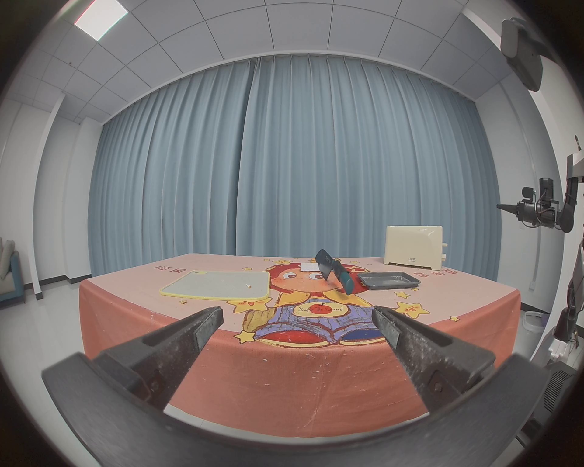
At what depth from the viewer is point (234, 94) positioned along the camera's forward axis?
1.227 metres

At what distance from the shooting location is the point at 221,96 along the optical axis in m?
1.227

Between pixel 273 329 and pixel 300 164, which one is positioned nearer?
pixel 273 329

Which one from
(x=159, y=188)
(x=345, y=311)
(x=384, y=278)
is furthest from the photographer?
(x=159, y=188)

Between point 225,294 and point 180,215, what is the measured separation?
1380 mm

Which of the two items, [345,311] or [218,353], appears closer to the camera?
[218,353]

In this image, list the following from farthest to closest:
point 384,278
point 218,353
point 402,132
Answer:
point 402,132 > point 384,278 > point 218,353

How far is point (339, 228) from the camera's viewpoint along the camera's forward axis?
1.187 meters

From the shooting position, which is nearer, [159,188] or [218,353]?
[218,353]

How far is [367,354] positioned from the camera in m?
0.152

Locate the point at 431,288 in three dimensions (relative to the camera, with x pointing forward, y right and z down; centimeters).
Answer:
(29.7, 34.3, 13.8)

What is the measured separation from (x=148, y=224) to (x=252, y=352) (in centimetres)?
191.8

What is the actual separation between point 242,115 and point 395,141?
1417mm

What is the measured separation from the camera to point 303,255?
1.220m

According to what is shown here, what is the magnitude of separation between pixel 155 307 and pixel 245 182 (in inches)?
45.16

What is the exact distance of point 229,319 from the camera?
0.712 feet

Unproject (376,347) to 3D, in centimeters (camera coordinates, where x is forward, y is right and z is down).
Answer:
(15.4, 10.5, 14.4)

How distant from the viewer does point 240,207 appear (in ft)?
3.962

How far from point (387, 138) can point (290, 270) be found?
1.427m

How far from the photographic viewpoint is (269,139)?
120.5 centimetres

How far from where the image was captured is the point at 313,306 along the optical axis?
27.2cm

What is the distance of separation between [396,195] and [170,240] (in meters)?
2.119

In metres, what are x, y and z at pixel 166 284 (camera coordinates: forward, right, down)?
(0.322, -0.317, 0.132)
